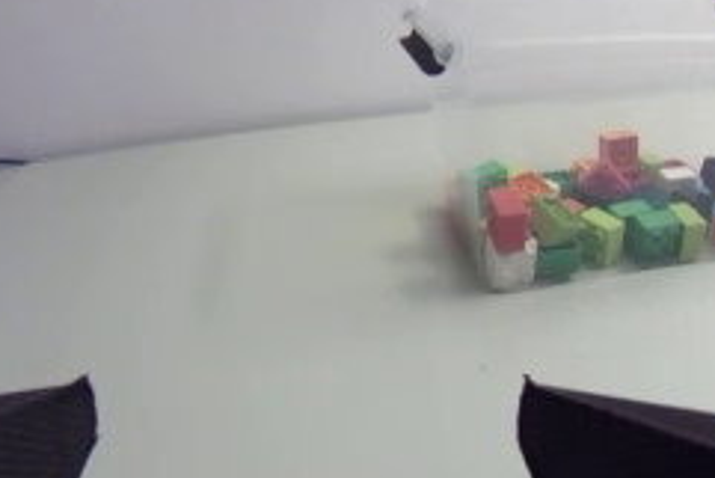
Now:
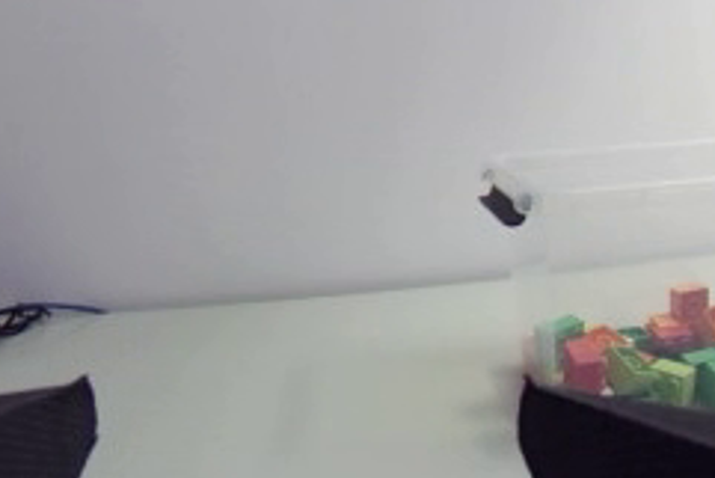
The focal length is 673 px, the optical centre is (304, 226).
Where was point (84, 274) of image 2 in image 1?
[4, 126]
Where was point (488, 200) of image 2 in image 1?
[408, 43]
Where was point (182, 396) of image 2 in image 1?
[106, 249]
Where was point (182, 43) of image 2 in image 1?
out of view
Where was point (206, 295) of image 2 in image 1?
[127, 137]
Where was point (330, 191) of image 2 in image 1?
[249, 26]
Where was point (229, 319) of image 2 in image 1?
[151, 161]
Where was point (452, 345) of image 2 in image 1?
[376, 184]
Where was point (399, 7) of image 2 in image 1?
out of view
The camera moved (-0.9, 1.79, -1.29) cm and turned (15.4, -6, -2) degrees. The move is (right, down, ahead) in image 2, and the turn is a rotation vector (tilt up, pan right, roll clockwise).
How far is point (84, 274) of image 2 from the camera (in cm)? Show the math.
Match in image 1: (4, 126)
Lens distortion: too large to triangulate
Depth by eye ≈ 83.3 cm
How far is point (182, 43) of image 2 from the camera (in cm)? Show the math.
Match in image 1: out of view, so can't triangulate
Depth by eye ≈ 76.4 cm
